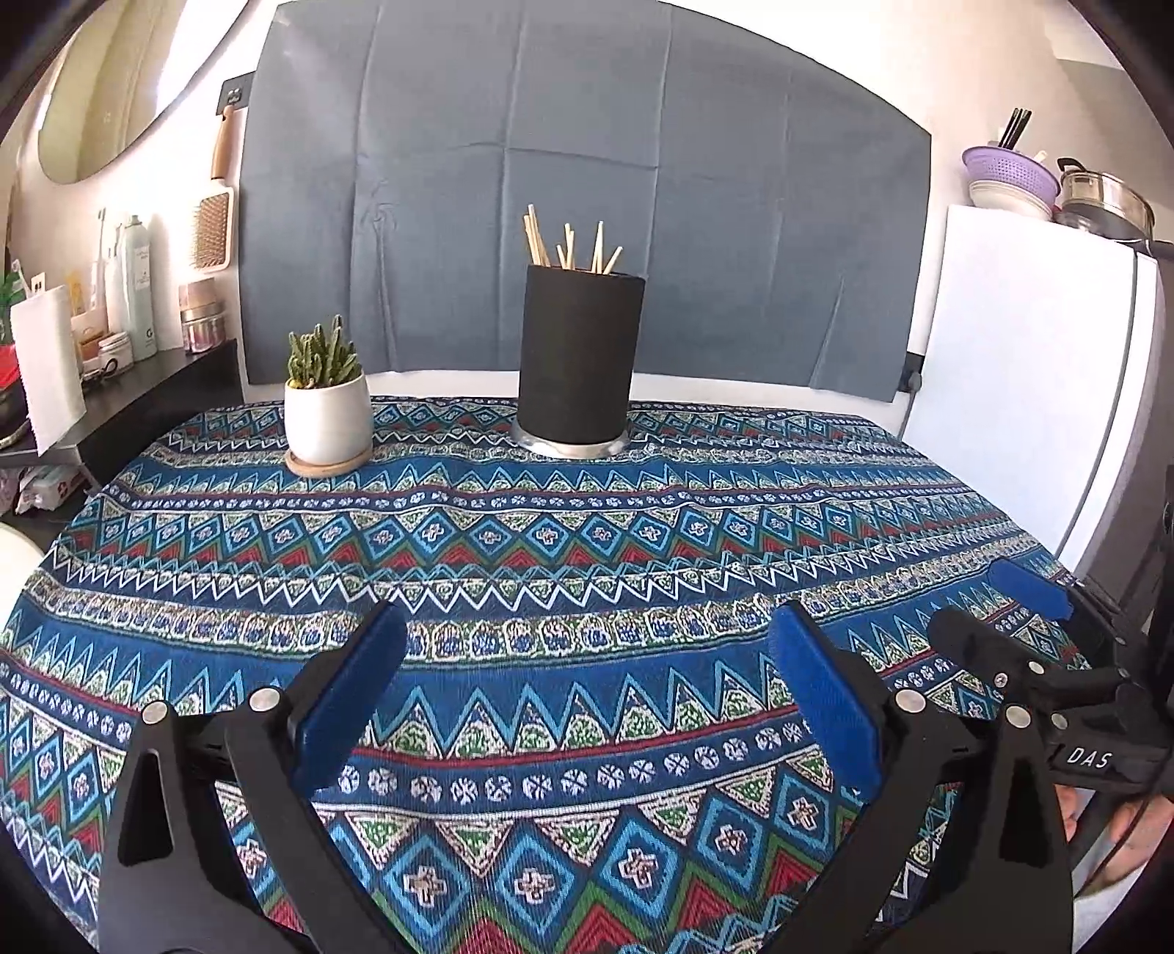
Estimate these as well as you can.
Prompt: If the image were mistakenly rotated a full 360 degrees, which side of centre would the grey cloth at (764, 190) land on, left or right?
Response: right

Prompt: Which half, top or bottom, does the grey cloth at (764, 190) occupy after the frame is given a three-quarter turn clockwise?
Response: top

Prompt: Does hugging the left side of the frame give more or less clearance from the white pot at (328, 422) than hugging the right side?
Response: less

